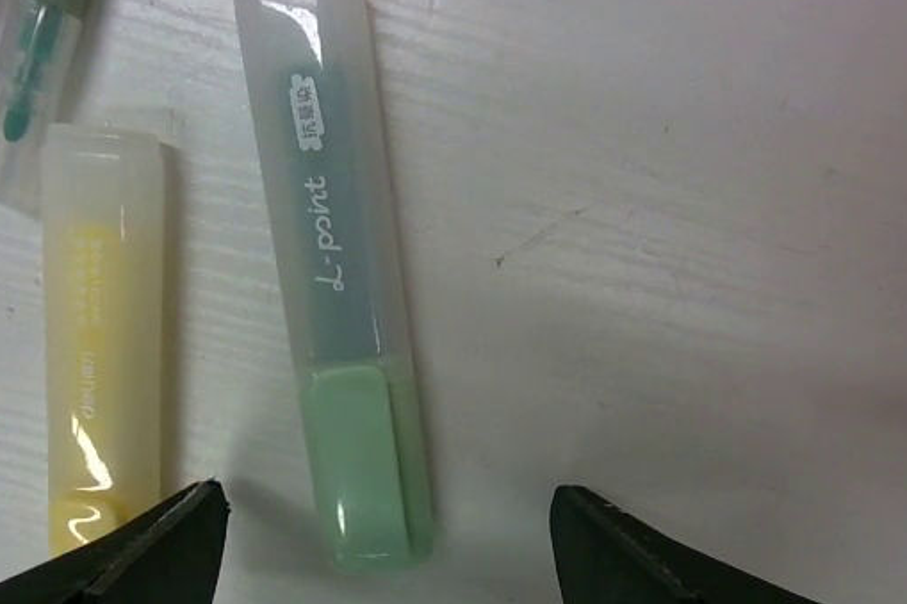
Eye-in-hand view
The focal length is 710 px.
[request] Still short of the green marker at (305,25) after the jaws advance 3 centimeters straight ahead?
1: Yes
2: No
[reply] 1
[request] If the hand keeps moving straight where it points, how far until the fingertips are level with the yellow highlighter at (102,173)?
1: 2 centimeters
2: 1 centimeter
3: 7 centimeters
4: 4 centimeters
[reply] 4
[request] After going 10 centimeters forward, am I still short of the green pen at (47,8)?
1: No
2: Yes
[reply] 1
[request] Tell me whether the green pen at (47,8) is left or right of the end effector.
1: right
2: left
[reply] 2
